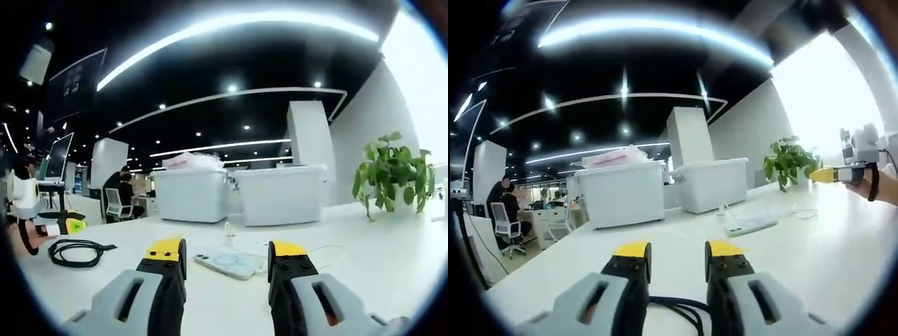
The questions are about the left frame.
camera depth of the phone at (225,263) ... 0.27 m
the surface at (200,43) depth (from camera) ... 1.66 m
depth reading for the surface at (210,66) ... 2.18 m
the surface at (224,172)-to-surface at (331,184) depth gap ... 1.49 m
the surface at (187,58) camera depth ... 1.95 m
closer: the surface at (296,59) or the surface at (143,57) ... The surface at (143,57)
